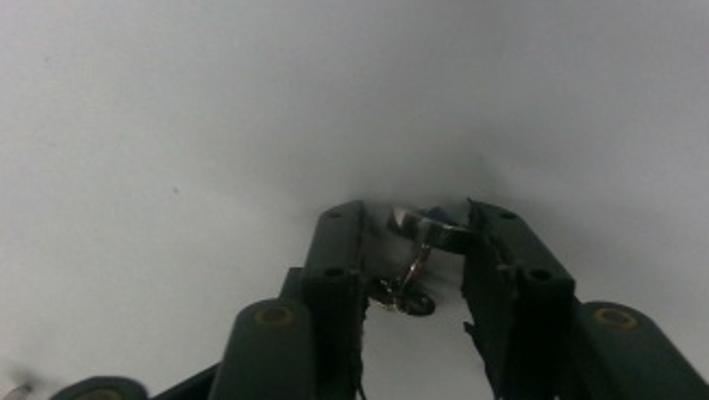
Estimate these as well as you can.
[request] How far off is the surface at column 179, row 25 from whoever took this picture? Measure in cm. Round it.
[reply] 10 cm.
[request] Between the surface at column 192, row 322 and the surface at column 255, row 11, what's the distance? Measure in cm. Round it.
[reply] 7 cm.
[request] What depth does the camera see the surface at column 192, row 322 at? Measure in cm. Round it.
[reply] 11 cm.
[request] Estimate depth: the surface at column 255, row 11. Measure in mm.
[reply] 95 mm.
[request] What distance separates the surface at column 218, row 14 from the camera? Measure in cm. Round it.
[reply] 9 cm.
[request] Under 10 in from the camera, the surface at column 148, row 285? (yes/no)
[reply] Yes.
